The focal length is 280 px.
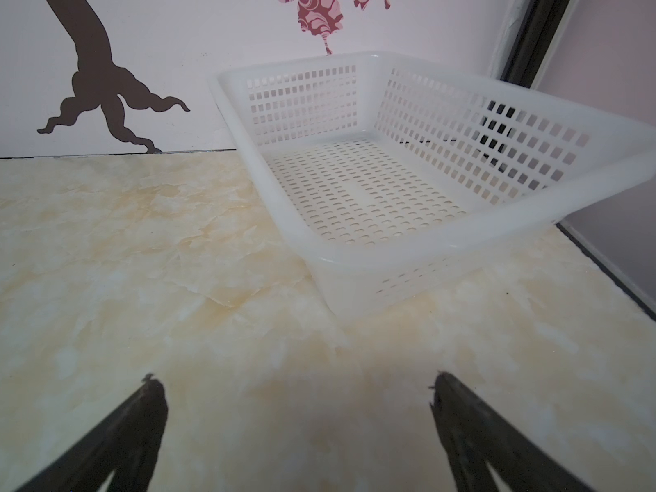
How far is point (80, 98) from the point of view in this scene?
0.393m

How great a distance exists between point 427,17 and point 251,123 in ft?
0.953

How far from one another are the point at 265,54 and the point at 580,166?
395 mm

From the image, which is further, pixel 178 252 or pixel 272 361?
pixel 178 252

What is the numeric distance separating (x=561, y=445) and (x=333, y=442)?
0.128m

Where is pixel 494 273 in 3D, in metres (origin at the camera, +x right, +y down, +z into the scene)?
(0.146, 0.023, 0.262)

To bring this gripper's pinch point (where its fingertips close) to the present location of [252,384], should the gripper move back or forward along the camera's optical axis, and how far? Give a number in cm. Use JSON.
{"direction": "forward", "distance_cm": 8.7}

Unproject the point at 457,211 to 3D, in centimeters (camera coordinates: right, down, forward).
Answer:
(14.0, -3.6, 31.9)

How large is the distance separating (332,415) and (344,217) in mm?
182

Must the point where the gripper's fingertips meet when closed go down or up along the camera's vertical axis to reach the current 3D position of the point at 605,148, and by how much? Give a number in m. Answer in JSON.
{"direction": "up", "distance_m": 0.115}

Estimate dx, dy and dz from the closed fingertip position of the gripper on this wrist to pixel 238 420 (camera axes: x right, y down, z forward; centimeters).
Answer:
(-4.7, 5.2, 7.2)

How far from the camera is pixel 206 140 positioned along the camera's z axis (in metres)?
0.452

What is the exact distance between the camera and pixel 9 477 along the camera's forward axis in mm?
140

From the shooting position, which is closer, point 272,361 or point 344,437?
point 344,437

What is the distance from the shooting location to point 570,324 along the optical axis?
22.9cm

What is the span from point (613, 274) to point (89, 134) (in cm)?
72.0

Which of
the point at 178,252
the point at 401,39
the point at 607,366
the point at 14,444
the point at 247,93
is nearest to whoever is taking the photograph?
the point at 14,444

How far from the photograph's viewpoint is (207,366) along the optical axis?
0.189 metres

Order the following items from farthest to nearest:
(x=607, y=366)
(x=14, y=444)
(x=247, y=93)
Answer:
(x=247, y=93)
(x=607, y=366)
(x=14, y=444)

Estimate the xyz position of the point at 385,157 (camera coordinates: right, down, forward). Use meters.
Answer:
(0.080, -0.119, 0.401)

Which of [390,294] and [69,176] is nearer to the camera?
[390,294]

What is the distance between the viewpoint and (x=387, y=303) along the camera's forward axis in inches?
8.61

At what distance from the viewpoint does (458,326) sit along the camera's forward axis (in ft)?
0.731

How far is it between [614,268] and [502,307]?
0.173 metres

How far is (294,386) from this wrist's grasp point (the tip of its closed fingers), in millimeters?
97

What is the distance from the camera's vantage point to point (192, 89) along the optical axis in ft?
1.342

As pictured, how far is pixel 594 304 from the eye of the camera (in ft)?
0.801
